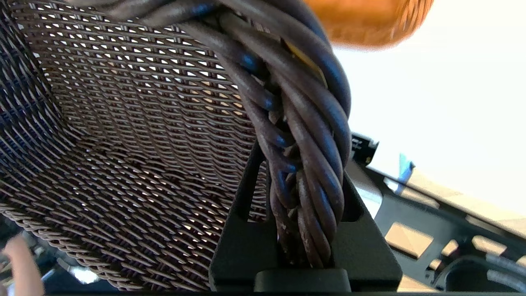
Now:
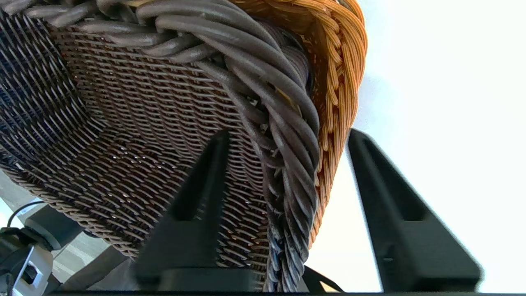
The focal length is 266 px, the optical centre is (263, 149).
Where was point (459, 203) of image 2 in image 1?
out of view
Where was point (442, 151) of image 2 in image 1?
out of view
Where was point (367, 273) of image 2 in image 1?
[435, 157]
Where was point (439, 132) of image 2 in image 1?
out of view
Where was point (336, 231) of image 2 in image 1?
[405, 107]
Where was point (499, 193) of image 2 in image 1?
out of view
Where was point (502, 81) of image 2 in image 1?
out of view
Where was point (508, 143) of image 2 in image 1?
out of view
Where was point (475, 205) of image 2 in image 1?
out of view
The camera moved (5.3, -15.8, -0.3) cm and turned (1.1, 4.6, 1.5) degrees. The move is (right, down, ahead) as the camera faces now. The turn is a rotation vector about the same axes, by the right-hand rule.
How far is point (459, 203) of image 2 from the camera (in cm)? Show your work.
Match in image 1: out of view, so can't triangulate
Estimated depth ≈ 26.7 cm
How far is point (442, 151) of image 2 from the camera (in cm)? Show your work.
Match in image 1: out of view, so can't triangulate
Estimated depth ≈ 24.9 cm
